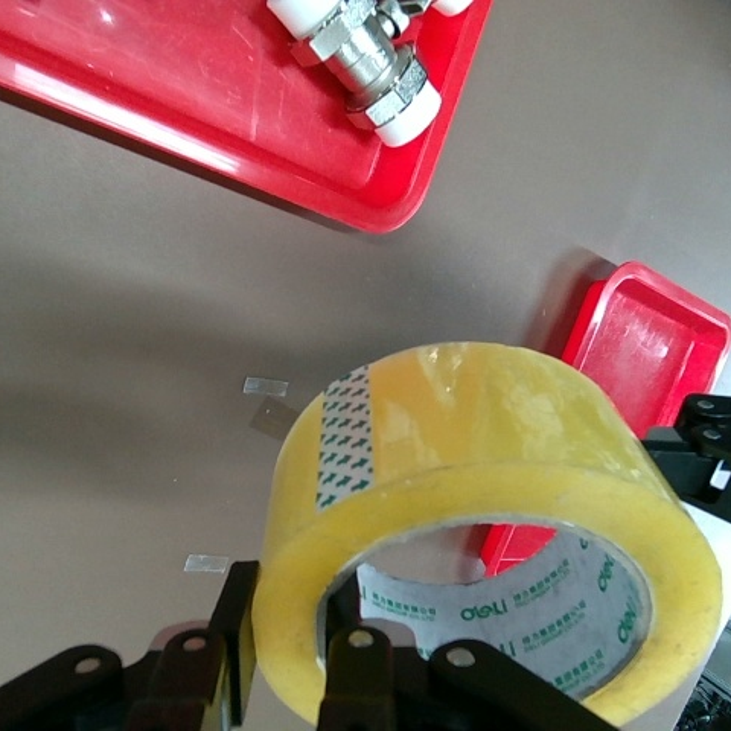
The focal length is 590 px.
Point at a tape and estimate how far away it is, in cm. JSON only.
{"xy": [436, 437], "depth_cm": 12.5}
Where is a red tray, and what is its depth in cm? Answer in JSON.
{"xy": [198, 79], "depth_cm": 30.2}
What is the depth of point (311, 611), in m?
0.14
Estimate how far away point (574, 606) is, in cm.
17.0
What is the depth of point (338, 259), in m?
0.38
